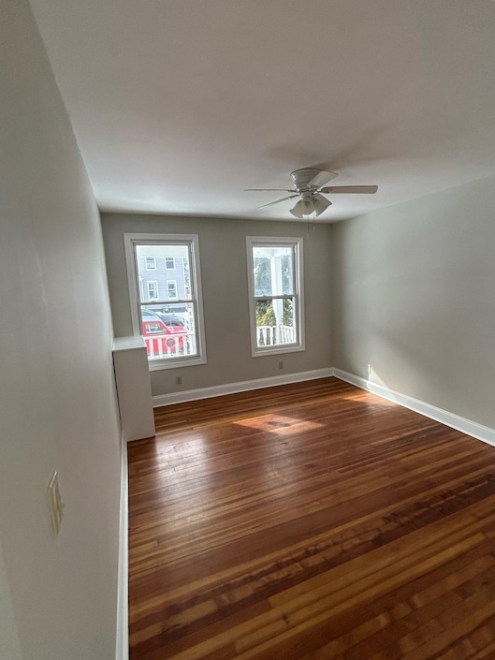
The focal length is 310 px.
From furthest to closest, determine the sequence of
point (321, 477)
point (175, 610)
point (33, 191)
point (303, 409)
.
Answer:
point (303, 409) → point (321, 477) → point (175, 610) → point (33, 191)

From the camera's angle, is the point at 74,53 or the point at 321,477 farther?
the point at 321,477

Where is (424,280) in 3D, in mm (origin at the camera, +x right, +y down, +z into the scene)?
(1964, -550, 3310)

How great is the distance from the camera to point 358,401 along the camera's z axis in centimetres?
404

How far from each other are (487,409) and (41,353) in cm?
350

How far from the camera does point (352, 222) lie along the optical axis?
4.34 meters

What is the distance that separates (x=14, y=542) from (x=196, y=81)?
5.36 feet

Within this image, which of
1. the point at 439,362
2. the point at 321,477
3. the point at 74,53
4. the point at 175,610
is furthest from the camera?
the point at 439,362

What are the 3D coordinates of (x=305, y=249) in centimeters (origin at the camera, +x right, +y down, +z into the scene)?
(91, -123, 470)

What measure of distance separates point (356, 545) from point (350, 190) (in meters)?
2.41

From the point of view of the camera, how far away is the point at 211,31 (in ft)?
3.56

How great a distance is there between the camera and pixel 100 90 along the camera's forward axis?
1424 millimetres

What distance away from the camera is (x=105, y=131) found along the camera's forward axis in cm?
179

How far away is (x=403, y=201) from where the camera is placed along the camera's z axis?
3.44m

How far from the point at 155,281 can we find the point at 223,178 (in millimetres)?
1929

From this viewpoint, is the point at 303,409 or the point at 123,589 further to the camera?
the point at 303,409

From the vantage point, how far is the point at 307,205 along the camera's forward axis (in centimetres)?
257

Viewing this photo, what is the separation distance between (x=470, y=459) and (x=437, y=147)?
2517 mm

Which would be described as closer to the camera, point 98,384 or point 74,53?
point 74,53

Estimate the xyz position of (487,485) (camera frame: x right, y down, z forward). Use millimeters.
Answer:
(1832, 1175, 2262)

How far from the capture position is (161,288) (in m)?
4.16

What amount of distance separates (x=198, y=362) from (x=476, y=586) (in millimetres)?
3482

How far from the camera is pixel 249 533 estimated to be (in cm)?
202
